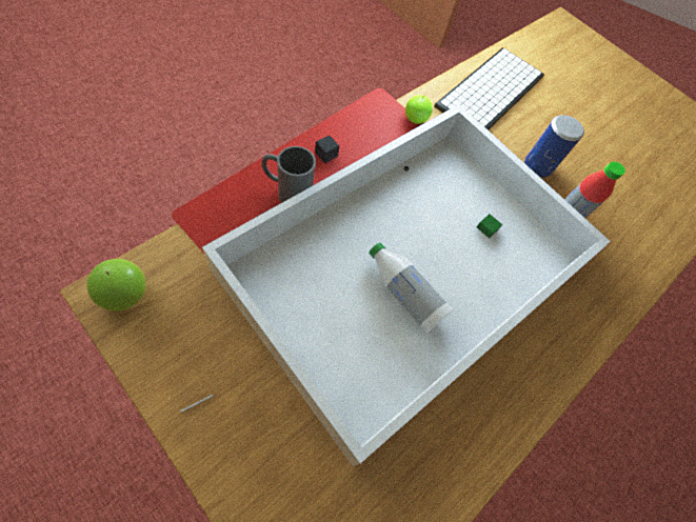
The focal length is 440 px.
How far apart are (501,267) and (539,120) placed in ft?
1.419

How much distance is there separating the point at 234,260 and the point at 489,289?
0.465 metres

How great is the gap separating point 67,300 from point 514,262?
0.786m

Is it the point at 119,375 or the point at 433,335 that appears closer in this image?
the point at 119,375

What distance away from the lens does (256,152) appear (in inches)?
77.11

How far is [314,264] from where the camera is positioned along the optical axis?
79.7 cm

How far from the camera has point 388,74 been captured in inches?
90.55

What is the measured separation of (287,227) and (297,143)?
211 millimetres

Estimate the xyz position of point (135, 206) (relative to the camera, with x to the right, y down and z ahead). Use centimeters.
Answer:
(-84.2, -21.4, 175.7)

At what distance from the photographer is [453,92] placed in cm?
103.3

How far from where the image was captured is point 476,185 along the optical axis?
0.930 meters

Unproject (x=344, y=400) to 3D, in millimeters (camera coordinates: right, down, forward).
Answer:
(-5, 219, 694)

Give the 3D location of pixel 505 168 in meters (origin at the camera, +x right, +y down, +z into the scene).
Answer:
(0.321, -0.187, 0.903)

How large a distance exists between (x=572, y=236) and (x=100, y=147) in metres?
1.834

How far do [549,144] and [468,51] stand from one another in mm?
1850

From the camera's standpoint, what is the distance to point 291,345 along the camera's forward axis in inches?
28.46

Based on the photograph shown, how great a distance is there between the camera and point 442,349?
753mm

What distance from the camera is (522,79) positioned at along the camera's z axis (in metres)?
1.086

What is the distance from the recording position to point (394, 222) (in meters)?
0.861

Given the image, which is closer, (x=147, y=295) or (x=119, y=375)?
(x=119, y=375)
